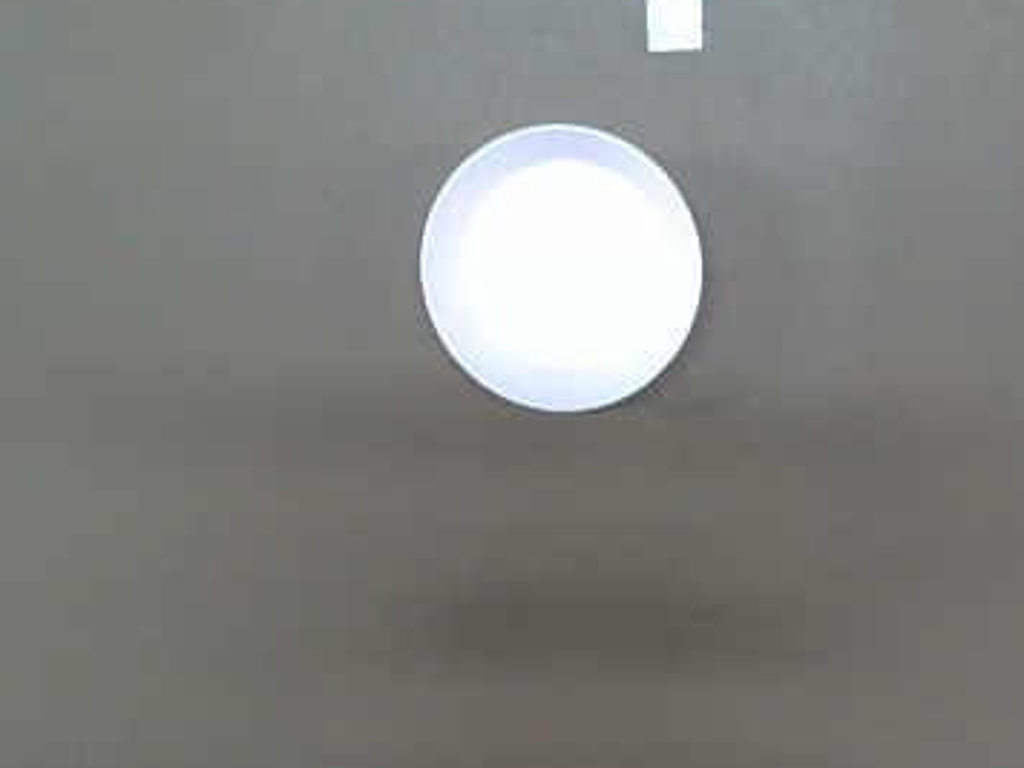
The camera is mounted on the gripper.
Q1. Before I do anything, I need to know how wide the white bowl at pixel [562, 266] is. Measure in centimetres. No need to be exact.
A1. In reality, the white bowl at pixel [562, 266] is 13 centimetres wide.

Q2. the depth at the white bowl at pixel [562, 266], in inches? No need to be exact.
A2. The white bowl at pixel [562, 266] appears at a camera distance of 20 inches.

